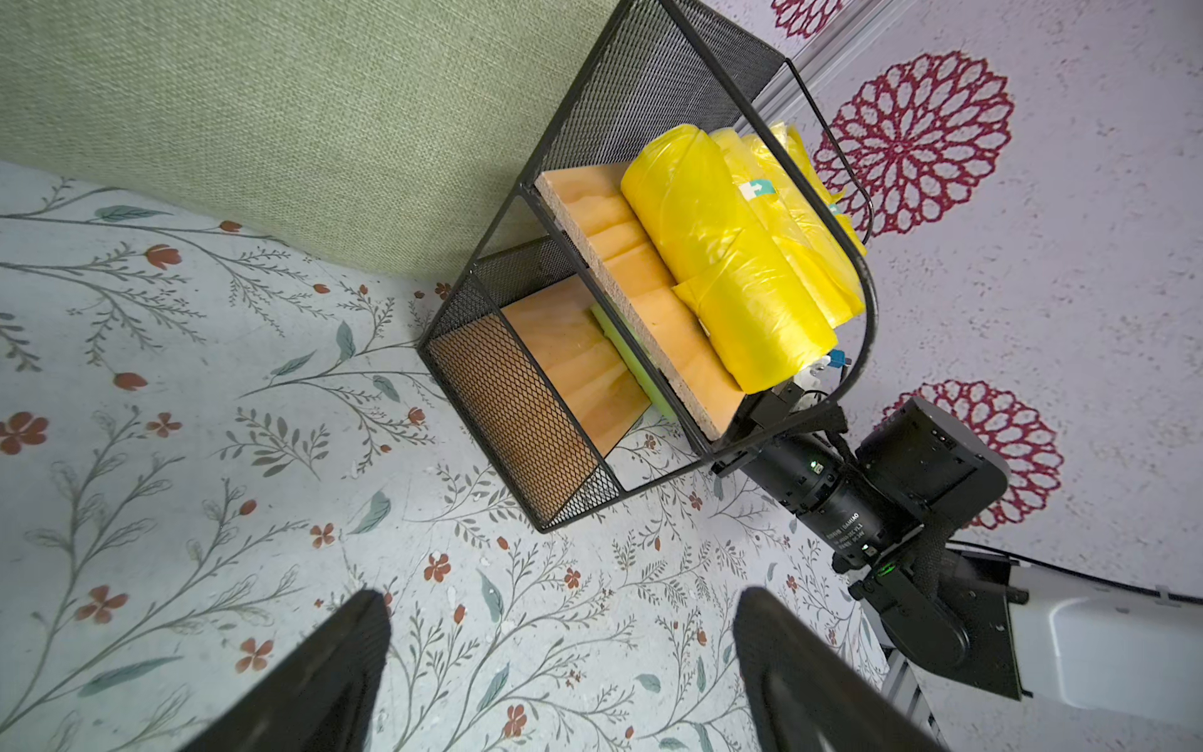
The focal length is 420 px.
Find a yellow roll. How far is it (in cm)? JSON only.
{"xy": [741, 288], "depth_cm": 20.8}
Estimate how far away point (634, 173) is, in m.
0.223
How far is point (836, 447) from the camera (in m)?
0.328
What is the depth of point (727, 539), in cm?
43.3
